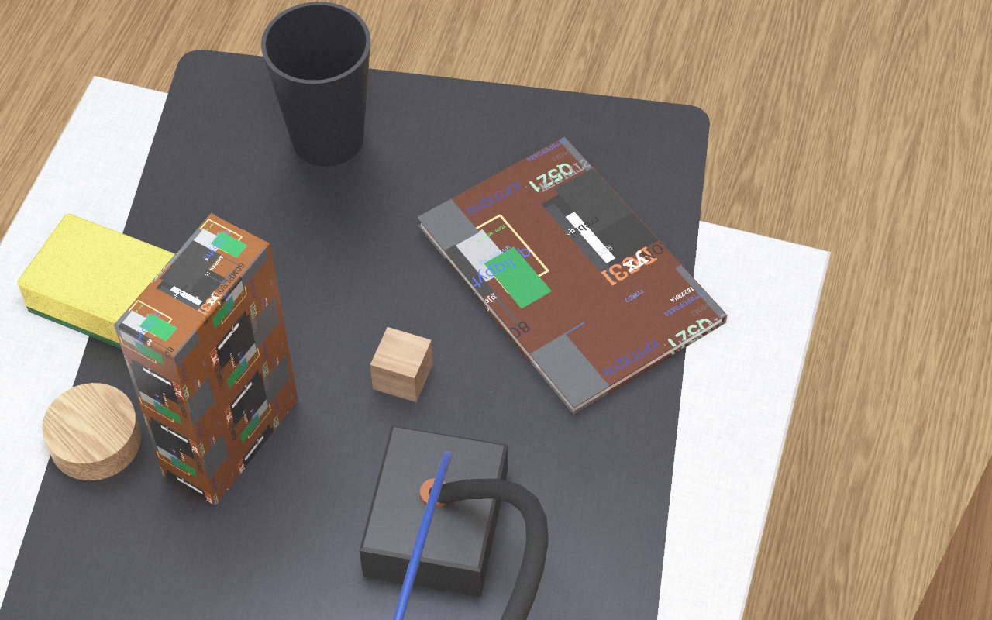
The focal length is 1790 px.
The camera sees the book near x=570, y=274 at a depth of 1200 millimetres.
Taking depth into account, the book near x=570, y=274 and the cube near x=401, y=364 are 139 millimetres apart.
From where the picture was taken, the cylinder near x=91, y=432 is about 1119 millimetres away.
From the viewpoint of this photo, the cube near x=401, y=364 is 1138 millimetres away.
